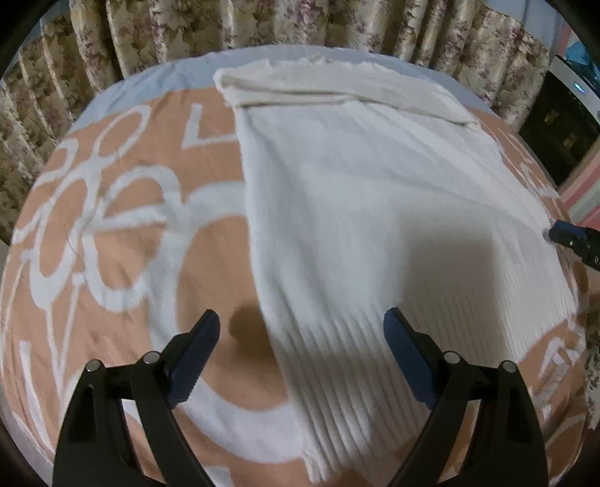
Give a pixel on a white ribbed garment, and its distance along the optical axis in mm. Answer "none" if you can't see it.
[375, 209], 166 mm
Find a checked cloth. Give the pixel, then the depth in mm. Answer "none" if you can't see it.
none
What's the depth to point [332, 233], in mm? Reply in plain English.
Roughly 156 mm from the viewpoint.
